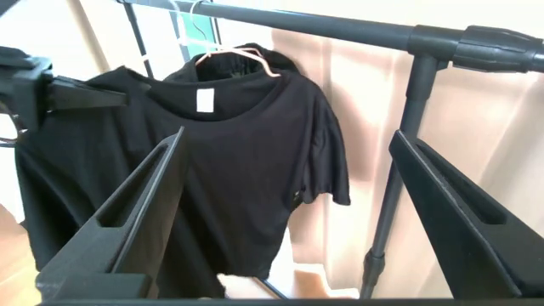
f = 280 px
[request] What is the depth value of the surface at (512, 41)?
[reply] approx. 19.5 centimetres
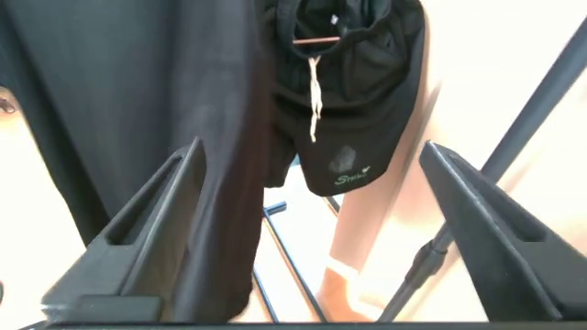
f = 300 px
[request] What is the depth value of the surface at (275, 253)?
[reply] approx. 123.8 centimetres
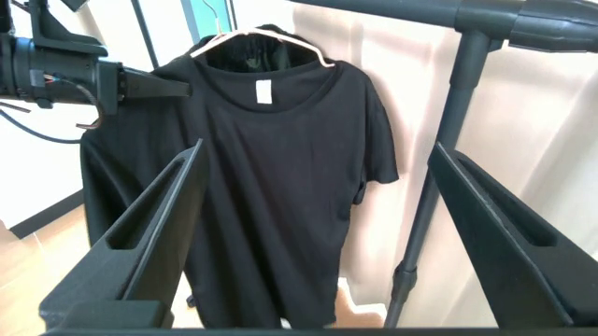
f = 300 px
[request] What is the depth value of the surface at (462, 61)?
[reply] approx. 23.5 centimetres
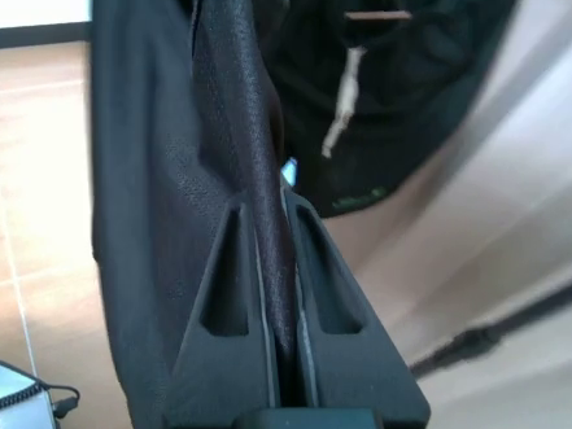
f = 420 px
[request] What is the depth value of the surface at (520, 131)?
[reply] approx. 65.0 centimetres
